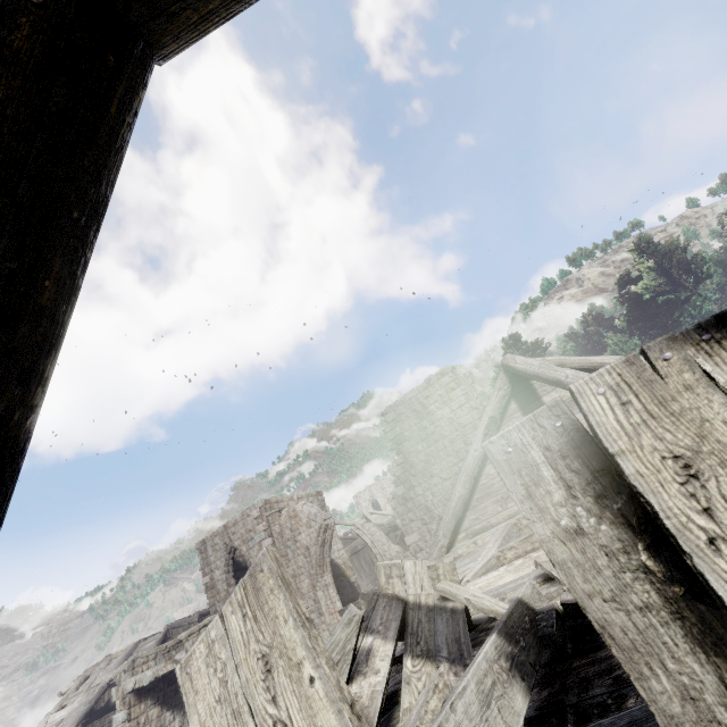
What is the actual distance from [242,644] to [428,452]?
16868 mm

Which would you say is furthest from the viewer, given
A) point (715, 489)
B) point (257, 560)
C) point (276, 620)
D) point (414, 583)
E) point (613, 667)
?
point (414, 583)

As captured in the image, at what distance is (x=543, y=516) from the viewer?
0.95 metres

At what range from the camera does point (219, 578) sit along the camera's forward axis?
834 inches

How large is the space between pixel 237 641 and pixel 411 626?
6.04ft

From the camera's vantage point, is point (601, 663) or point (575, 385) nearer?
point (575, 385)

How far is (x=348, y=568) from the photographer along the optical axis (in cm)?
2339

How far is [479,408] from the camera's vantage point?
709 inches

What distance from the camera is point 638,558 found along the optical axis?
81 centimetres

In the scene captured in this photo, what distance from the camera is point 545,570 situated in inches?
112

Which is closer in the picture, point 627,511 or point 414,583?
point 627,511

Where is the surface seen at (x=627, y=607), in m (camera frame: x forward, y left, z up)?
(0.81, -0.59, -0.54)

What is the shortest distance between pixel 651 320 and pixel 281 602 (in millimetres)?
54508

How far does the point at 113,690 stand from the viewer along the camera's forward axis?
1504 centimetres

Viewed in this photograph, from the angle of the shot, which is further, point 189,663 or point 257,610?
point 189,663

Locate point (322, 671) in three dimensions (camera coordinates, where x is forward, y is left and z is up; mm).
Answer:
(949, 108, -805)

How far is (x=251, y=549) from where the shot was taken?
20469 millimetres

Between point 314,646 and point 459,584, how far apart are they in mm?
2263

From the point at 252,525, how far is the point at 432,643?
2104cm

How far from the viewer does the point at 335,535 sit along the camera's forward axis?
24328mm

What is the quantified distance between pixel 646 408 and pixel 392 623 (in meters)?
2.39

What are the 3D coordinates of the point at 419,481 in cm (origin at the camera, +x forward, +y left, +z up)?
(1717, -266, -555)

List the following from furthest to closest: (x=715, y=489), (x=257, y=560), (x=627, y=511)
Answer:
(x=257, y=560), (x=627, y=511), (x=715, y=489)
